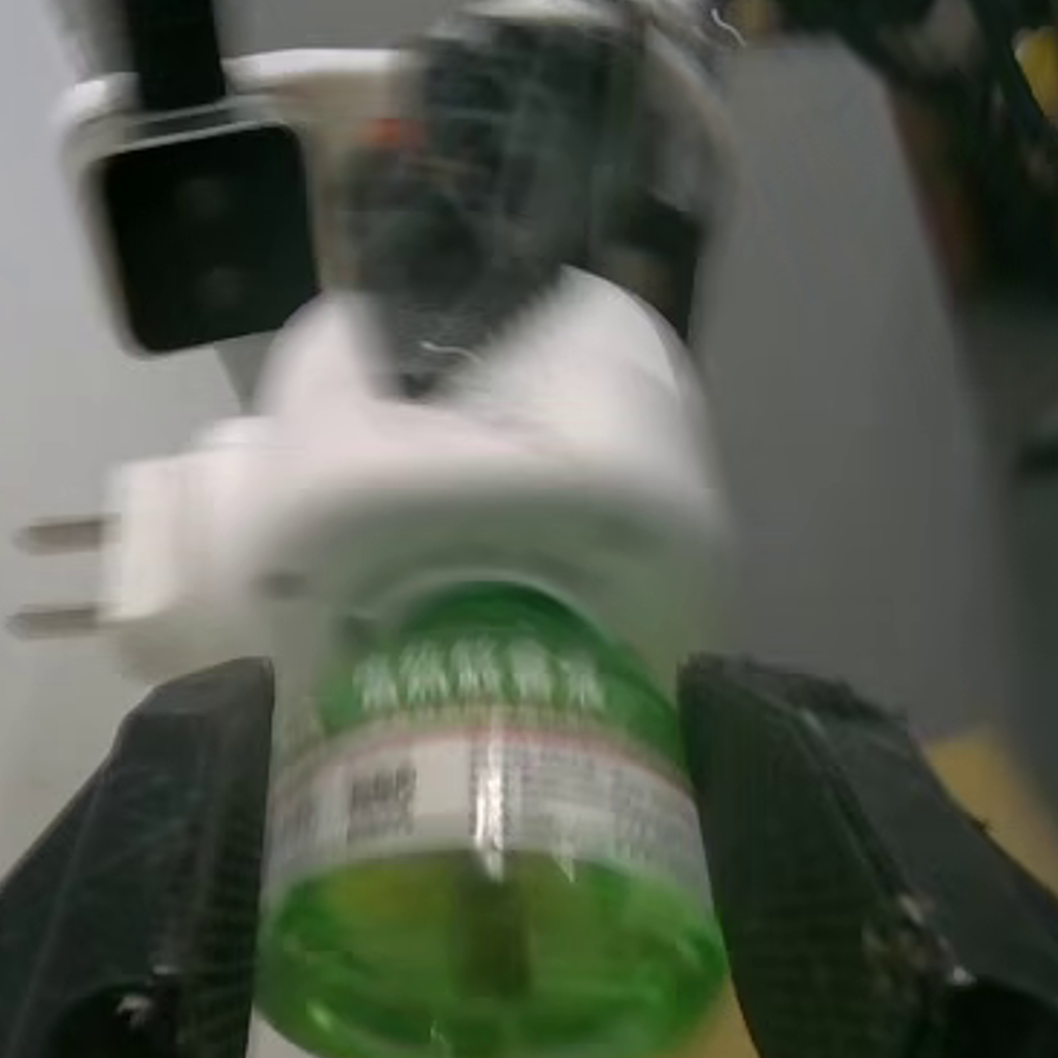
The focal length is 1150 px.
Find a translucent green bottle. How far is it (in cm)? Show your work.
Position in the image: (492, 903)
Opposite edges: (270, 836), (698, 836)
Size in pixels = 698 - 270 = 428 px
True size ~ 3.2 cm
Depth = focal length * true size / size in pixels = 1150 * 3.2 / 428 = 8.6 cm
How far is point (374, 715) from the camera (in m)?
0.093
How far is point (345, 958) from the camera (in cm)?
8.4
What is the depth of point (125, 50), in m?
0.191
